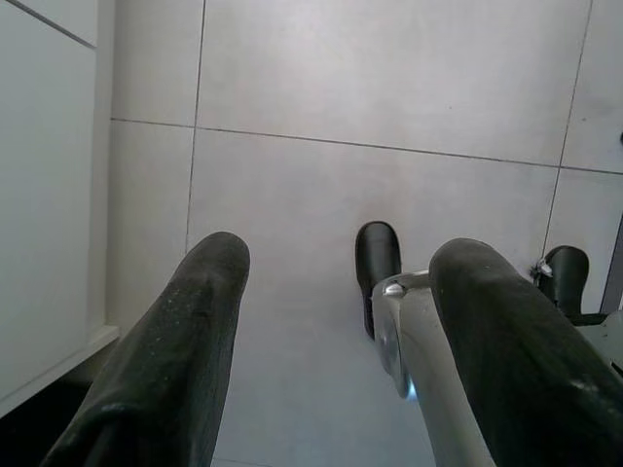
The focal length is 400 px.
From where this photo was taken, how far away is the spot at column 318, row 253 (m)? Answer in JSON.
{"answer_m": 0.654}
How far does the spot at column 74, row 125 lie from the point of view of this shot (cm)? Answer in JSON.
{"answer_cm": 52.7}
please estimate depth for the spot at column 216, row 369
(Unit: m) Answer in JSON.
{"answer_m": 0.069}
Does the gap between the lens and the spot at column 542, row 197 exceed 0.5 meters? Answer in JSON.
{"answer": true}
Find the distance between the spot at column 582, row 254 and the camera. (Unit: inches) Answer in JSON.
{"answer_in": 24.6}
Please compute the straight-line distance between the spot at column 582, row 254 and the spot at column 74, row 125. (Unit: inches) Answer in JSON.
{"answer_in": 30.4}
